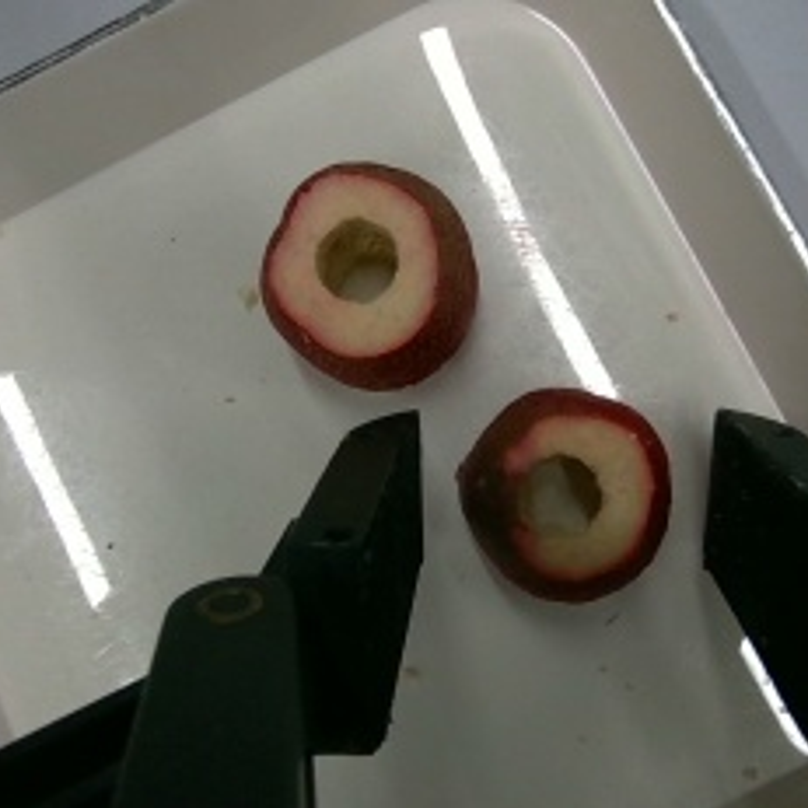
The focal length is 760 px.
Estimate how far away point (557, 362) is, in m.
0.119
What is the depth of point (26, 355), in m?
0.124
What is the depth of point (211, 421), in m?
0.121
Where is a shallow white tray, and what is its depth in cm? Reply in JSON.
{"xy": [89, 410], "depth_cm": 12.3}
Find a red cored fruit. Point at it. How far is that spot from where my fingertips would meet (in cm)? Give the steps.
Where the fingertips would meet: at (562, 463), depth: about 11.2 cm
Red cored fruit: at (561, 473), depth: about 10.1 cm
Forward = object depth - fingertip depth = 10.1 - 11.2 = -1.1 cm
Right of the fingertips: about -0.1 cm
Down from the fingertips: about 0.1 cm
Total distance = sqrt(forward^2 + right^2 + down^2) = sqrt((-1.1)^2 + (-0.1)^2 + 0.1^2) = 1.1 cm
